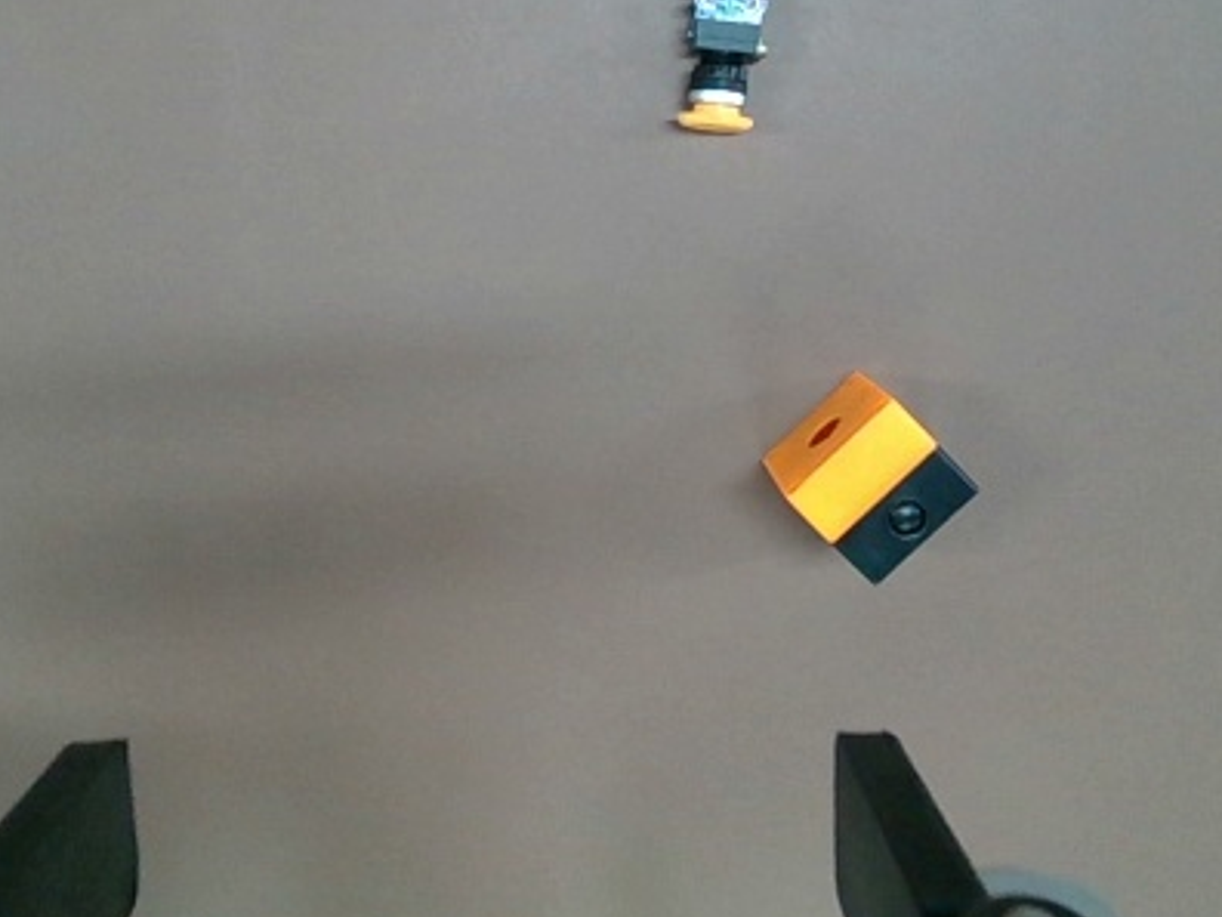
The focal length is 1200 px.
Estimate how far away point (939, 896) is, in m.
0.114
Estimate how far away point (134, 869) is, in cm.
16.4
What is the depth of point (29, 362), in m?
0.644
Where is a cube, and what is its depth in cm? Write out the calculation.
Position in the image: (859, 470)
Edge pixels: (808, 414), (925, 537)
Apparent span = √((925 − 808)² + (537 − 414)²) = 170 px
Actual span ≈ 8.9 cm
Distance = focal length × actual span ÷ apparent span = 1200 × 8.9 ÷ 170 = 62.8 cm
